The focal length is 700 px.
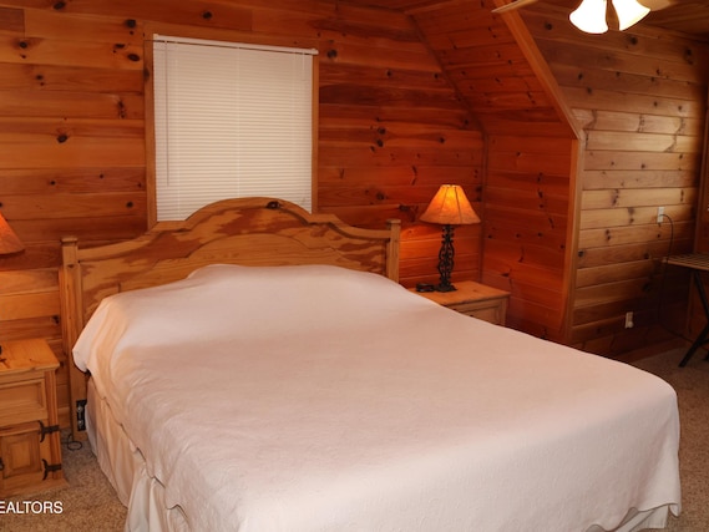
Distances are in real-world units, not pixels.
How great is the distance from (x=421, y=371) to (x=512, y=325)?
208 centimetres

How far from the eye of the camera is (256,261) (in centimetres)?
349

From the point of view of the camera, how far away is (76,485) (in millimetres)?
2798

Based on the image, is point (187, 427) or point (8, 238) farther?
point (8, 238)

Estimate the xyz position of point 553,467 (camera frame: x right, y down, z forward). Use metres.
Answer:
(0.59, 0.59, 2.07)

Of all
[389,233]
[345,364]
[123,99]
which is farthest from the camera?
[389,233]

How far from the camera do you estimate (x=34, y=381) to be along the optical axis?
2726 millimetres

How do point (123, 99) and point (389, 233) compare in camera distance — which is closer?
point (123, 99)

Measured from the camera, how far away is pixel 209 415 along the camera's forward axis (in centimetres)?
212

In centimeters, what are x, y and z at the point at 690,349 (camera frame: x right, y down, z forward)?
(211, 52, 442)

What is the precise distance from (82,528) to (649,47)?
154 inches

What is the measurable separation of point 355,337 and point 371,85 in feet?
5.37

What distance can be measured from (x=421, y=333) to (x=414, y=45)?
1879 mm

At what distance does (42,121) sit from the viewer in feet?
9.95

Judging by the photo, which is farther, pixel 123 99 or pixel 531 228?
pixel 531 228

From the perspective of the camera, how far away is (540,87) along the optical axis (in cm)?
375

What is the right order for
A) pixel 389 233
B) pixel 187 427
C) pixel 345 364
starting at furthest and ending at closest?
pixel 389 233
pixel 345 364
pixel 187 427

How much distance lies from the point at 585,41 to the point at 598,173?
74 centimetres

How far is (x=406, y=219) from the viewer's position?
13.8 ft

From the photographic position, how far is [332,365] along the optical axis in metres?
2.58

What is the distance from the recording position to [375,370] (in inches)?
99.8

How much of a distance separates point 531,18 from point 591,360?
1872 mm

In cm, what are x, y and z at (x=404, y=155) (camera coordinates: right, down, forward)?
(29, -65, 412)
